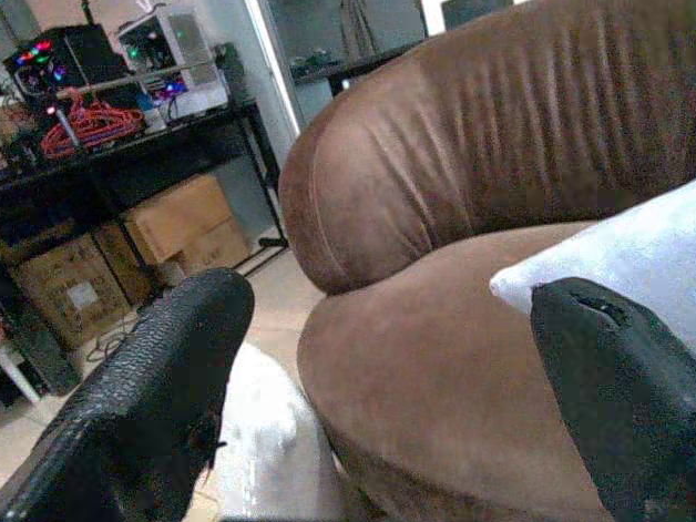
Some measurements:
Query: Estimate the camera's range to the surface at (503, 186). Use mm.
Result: Approx. 784 mm
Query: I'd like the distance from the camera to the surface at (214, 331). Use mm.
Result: Approx. 79 mm
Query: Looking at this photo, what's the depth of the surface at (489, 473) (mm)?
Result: Approx. 411 mm
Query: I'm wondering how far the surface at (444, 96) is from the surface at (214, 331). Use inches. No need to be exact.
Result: Approx. 32 in
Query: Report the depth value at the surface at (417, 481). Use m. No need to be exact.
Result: Approx. 0.46 m
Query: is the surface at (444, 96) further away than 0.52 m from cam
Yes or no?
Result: Yes
